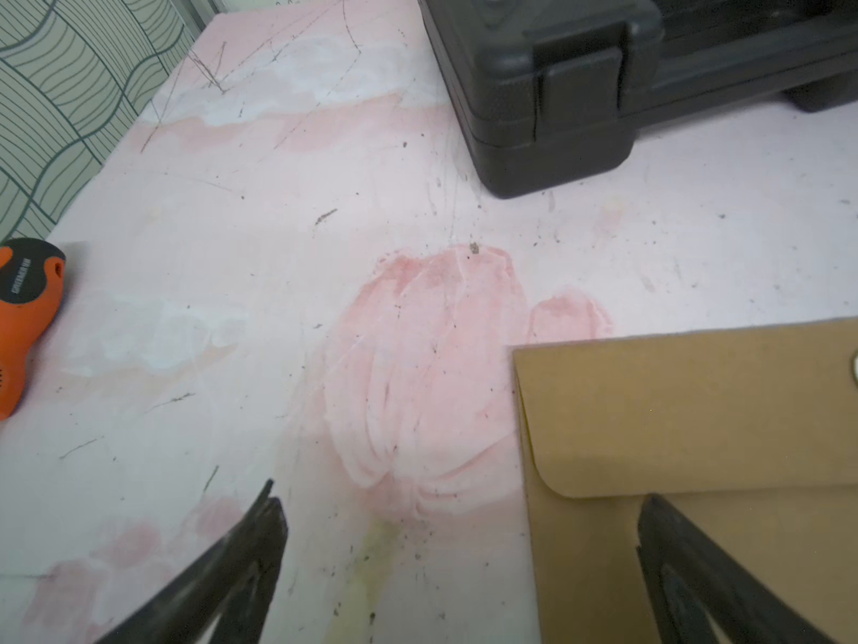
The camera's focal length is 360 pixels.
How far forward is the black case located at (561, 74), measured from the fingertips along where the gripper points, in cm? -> About 9.2 centimeters.
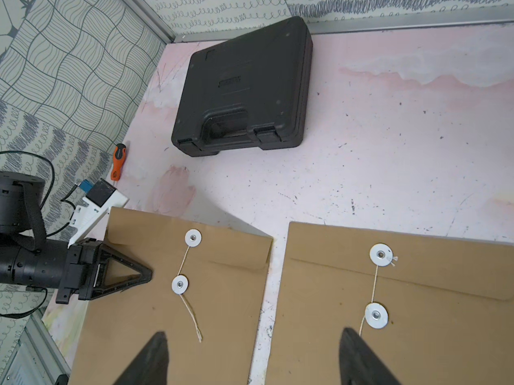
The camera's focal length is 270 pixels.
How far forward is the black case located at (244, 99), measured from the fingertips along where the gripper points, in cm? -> About 37.3 centimeters.
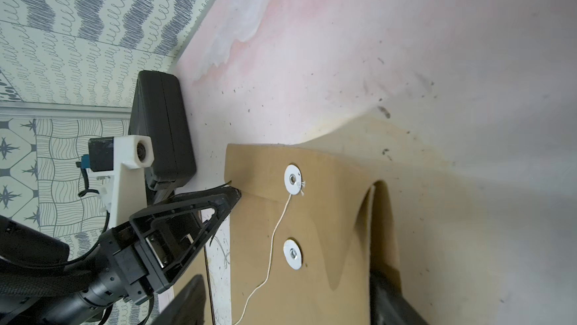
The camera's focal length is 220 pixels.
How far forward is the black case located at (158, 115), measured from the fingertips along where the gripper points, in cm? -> About 28.6 centimeters.
